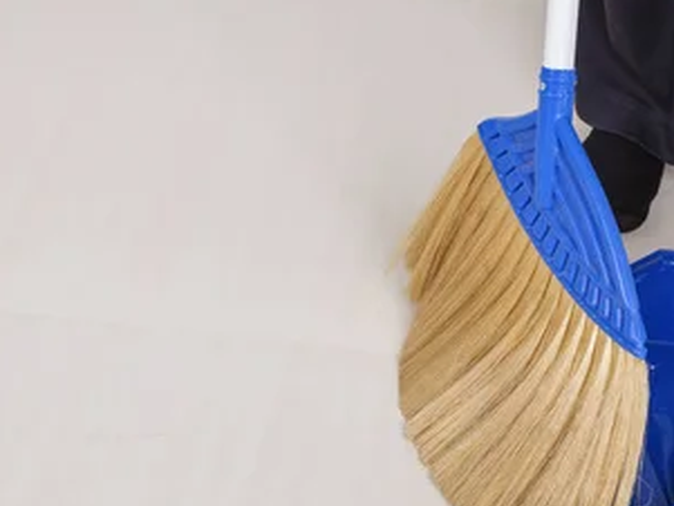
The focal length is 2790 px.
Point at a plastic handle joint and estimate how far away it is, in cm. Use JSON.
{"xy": [551, 130], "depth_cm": 226.5}
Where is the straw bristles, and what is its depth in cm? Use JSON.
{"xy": [518, 388], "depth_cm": 232.0}
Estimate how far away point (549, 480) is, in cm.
228.3
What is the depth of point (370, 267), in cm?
260.1
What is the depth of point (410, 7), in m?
2.95
